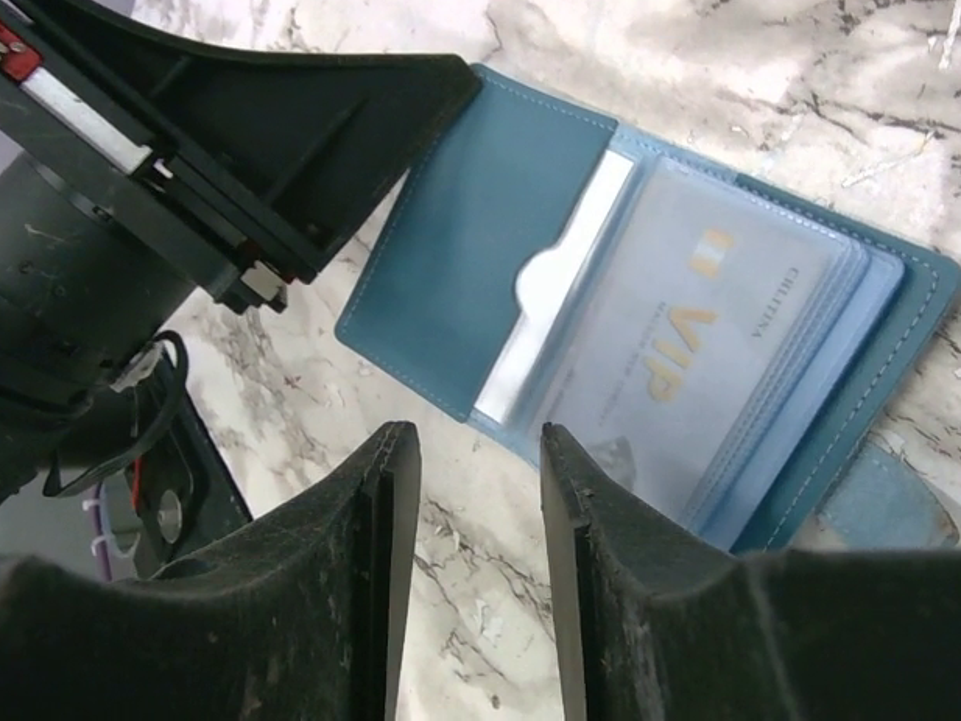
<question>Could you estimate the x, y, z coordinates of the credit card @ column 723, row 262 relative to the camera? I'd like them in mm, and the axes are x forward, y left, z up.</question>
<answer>(171, -56, 23)</answer>
